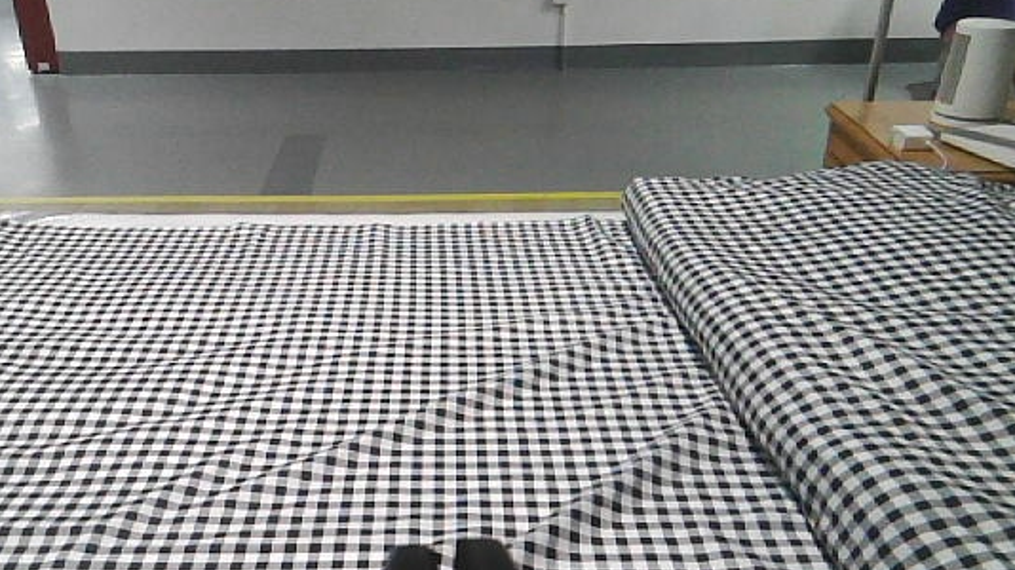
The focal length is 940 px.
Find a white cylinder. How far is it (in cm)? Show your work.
Pixel: (976, 78)
Opposite edges: (966, 120), (991, 19)
Size in the image = sqrt((991 - 966)^2 + (120 - 19)^2) = 104 px
True size ≈ 19.0 cm
Depth = focal length * true size / size in the image = 940 * 19.0 / 104 = 171.7 cm
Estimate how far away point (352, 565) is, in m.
0.77
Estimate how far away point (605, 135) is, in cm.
378.1
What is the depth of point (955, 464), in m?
0.75
